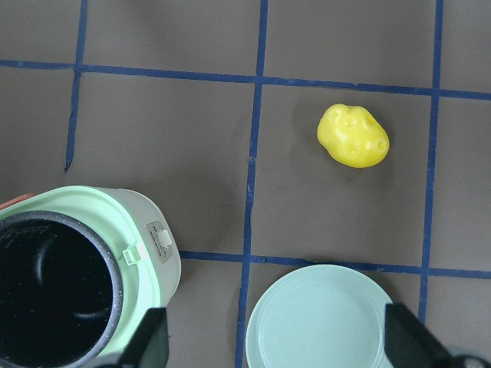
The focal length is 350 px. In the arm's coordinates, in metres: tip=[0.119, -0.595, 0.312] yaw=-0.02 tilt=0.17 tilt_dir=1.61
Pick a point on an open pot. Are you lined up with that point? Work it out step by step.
Open pot: pixel (54, 291)
Where the gripper would land: (259, 244)
Gap right in the picture ≈ -0.241 m
Gap up in the picture ≈ -0.046 m
Picture right, in the arm's axes = (cos(yaw), sin(yaw)) = (cos(-0.02), sin(-0.02)) = (1.000, -0.020)
Picture up, in the arm's axes = (-sin(yaw), cos(yaw)) = (0.020, 1.000)
Move = gap right × picture right + gap up × picture up = -0.241 × (1.000, -0.020) + (-0.046) × (0.020, 1.000) = (-0.242, -0.041) m
New position = tip + move = (0.119, -0.595) + (-0.242, -0.041) = (-0.123, -0.636) m
Distance to move = √((-0.242)² + (-0.041)²) = 0.245 m
Lined up (within 0.02 m)? 0.245 ≥ 0.02, so no
